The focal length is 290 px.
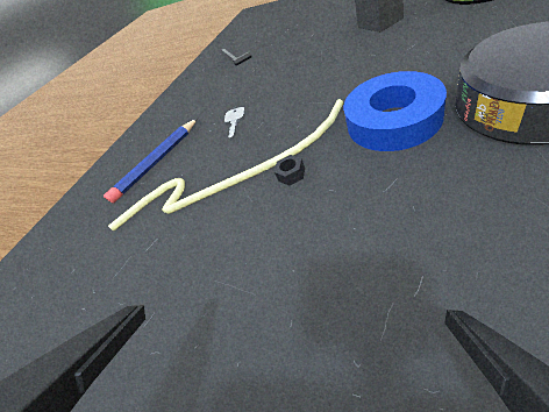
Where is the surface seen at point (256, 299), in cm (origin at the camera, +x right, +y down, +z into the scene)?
(-0.9, 5.1, 16.0)

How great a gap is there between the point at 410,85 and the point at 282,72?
16.7 centimetres

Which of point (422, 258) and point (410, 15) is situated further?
point (410, 15)

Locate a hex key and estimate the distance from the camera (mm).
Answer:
(236,61), 378 mm

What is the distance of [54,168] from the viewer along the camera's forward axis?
2.266m

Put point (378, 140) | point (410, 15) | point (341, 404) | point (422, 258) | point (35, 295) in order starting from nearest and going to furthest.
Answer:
point (341, 404) → point (422, 258) → point (378, 140) → point (35, 295) → point (410, 15)

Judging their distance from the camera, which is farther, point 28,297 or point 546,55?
point 28,297

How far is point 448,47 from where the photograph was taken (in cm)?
24.5

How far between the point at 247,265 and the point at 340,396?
3.34 inches

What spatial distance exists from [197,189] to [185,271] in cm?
7.6

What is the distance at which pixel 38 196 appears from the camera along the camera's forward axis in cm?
205.8

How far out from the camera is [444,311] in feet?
0.395

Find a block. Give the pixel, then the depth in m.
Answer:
(378,12), 0.292 m

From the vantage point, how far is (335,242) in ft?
0.536

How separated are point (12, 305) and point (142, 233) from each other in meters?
0.104

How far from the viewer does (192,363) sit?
15.1 cm

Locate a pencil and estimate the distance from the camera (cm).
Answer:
[148,163], 28.3 cm

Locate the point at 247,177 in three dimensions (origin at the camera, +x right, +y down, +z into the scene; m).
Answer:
(-0.019, -0.022, 0.225)

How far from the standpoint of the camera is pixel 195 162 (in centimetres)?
26.9

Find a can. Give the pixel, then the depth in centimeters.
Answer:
(547, 82), 13.4 centimeters

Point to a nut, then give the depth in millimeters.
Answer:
[286,165], 214 millimeters

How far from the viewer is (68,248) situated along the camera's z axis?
9.98 inches
